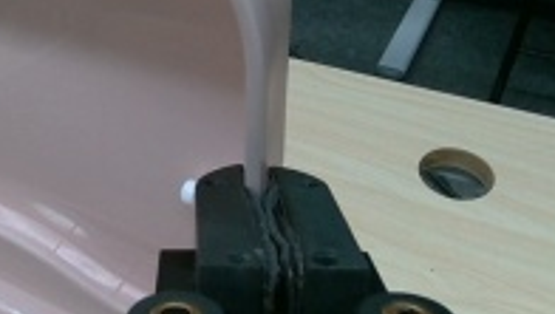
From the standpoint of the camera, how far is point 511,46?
126.3cm

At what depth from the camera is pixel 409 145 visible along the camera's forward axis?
0.456 m

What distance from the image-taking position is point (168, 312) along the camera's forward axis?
7.0 cm

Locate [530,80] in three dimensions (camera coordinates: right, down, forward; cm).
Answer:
(58.6, -17.8, 152.8)

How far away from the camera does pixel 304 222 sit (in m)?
0.089

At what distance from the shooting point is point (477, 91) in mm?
1482

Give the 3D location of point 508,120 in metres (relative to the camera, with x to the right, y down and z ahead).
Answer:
(0.167, -0.027, 0.477)

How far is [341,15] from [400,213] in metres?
1.349

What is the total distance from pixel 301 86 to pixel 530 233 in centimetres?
20.1

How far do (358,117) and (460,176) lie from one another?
85 mm

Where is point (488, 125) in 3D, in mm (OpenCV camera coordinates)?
(152, -22, 472)

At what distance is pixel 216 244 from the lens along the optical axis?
8.1 cm

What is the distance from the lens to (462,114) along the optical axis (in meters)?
0.481

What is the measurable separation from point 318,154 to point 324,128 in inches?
1.11

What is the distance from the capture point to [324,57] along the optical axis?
5.111ft

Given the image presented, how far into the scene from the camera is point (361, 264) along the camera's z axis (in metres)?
0.078

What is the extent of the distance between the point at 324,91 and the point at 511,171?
5.85 inches
